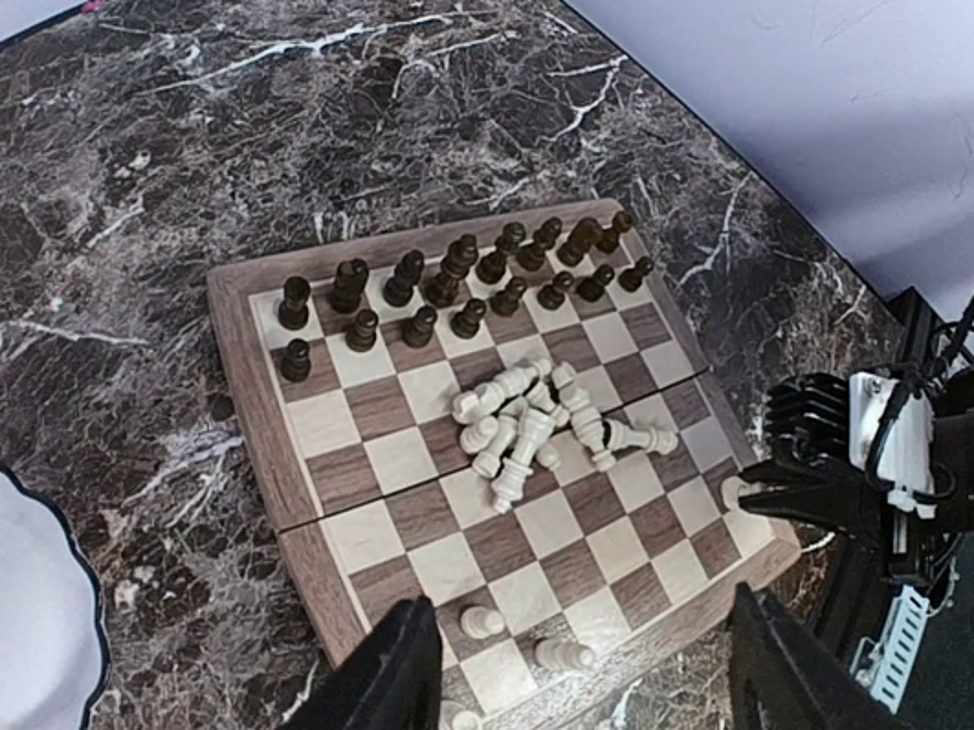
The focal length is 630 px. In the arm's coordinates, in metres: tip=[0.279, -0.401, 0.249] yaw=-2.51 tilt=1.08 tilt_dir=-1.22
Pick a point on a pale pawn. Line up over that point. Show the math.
Pale pawn: at (553, 655)
Spot straight below the gripper: (369, 642)
Offset right in the picture: about 0.083 m
Offset up in the picture: about -0.002 m
Picture right, in the arm's axes = (cos(yaw), sin(yaw)) = (cos(-2.51), sin(-2.51)) = (-0.807, -0.590)
Picture up, in the arm's axes = (-sin(yaw), cos(yaw)) = (0.590, -0.807)
Move = offset right * picture right + offset up * picture up = 0.083 * (-0.807, -0.590) + (-0.002) * (0.590, -0.807) = (-0.068, -0.047) m
Goal = tip + move = (0.279, -0.401) + (-0.068, -0.047) = (0.211, -0.448) m
Distance to move = sqrt((-0.068)^2 + (-0.047)^2) = 0.083 m
Lined up before moving (within 0.02 m)? 0.083 >= 0.02, so no
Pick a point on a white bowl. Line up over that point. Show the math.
White bowl: at (55, 584)
Spot straight below the gripper: (369, 642)
Offset right in the picture: about -0.152 m
Offset up in the picture: about -0.004 m
Picture right, in the arm's axes = (cos(yaw), sin(yaw)) = (cos(-2.51), sin(-2.51)) = (-0.807, -0.590)
Picture up, in the arm's axes = (-sin(yaw), cos(yaw)) = (0.590, -0.807)
Move = offset right * picture right + offset up * picture up = -0.152 * (-0.807, -0.590) + (-0.004) * (0.590, -0.807) = (0.120, 0.093) m
Goal = tip + move = (0.279, -0.401) + (0.120, 0.093) = (0.399, -0.308) m
Distance to move = sqrt(0.120^2 + 0.093^2) = 0.152 m
Lined up before moving (within 0.02 m)? 0.152 >= 0.02, so no
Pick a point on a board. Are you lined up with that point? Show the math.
Board: at (620, 560)
Spot straight below the gripper: (369, 642)
Offset right in the picture: about 0.128 m
Offset up in the picture: about 0.051 m
Picture right, in the arm's axes = (cos(yaw), sin(yaw)) = (cos(-2.51), sin(-2.51)) = (-0.807, -0.590)
Picture up, in the arm's axes = (-sin(yaw), cos(yaw)) = (0.590, -0.807)
Move = offset right * picture right + offset up * picture up = 0.128 * (-0.807, -0.590) + 0.051 * (0.590, -0.807) = (-0.073, -0.117) m
Goal = tip + move = (0.279, -0.401) + (-0.073, -0.117) = (0.206, -0.518) m
Distance to move = sqrt((-0.073)^2 + (-0.117)^2) = 0.138 m
Lined up (within 0.02 m)? 0.138 >= 0.02, so no
